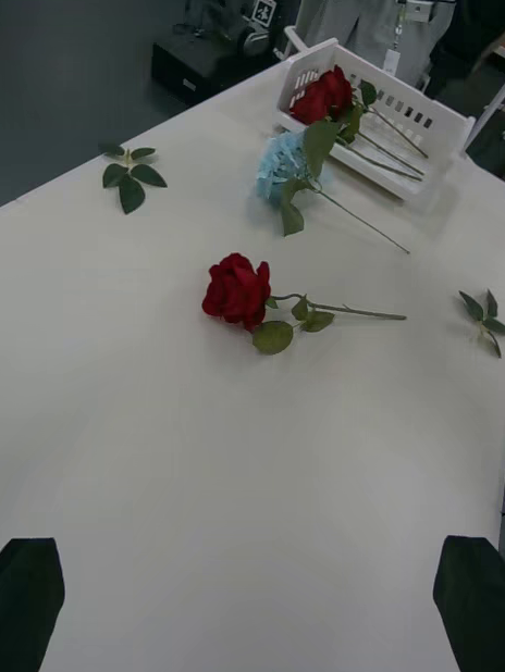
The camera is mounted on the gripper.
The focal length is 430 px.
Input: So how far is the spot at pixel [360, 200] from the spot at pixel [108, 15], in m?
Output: roughly 2.77 metres
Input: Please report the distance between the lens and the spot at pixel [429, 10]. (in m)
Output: 0.60 metres from the camera.
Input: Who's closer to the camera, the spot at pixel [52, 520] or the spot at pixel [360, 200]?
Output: The spot at pixel [52, 520] sits closer.
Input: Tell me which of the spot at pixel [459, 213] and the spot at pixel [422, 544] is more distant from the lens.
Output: The spot at pixel [459, 213] is more distant.
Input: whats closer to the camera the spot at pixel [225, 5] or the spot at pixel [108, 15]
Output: The spot at pixel [225, 5].
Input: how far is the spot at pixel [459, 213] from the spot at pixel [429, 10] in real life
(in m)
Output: I get 0.40 metres.
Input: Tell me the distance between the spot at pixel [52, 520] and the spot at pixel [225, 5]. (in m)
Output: I'd say 2.32 metres.
